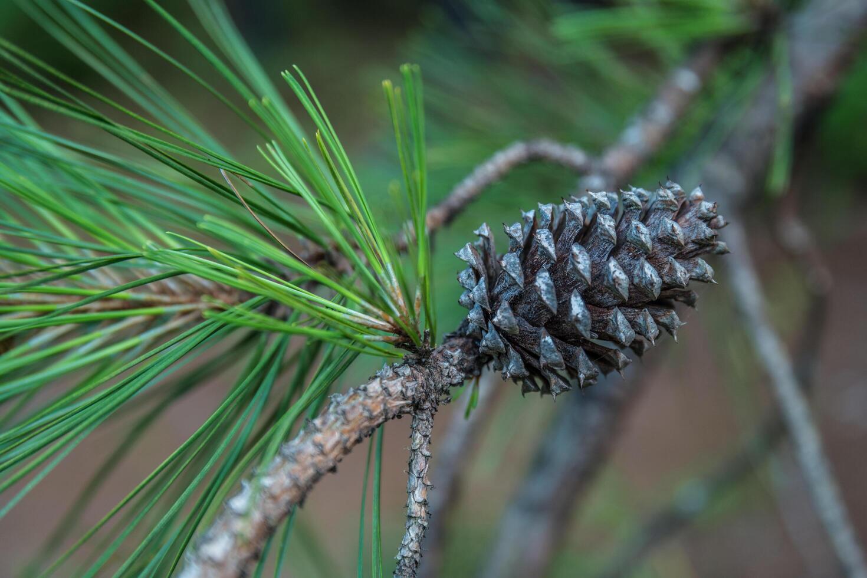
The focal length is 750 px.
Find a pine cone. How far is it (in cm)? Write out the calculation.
Location: (588, 282)
Edges: (476, 334), (721, 217)
Size in the image = sqrt((721 - 476)**2 + (334 - 217)**2) = 272 px
Real size ~ 7.2 cm
Depth = focal length * real size / size in the image = 750 * 7.2 / 272 = 19.9 cm
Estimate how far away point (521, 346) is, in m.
0.20
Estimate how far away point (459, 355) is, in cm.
20.3
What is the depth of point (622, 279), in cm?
19.1
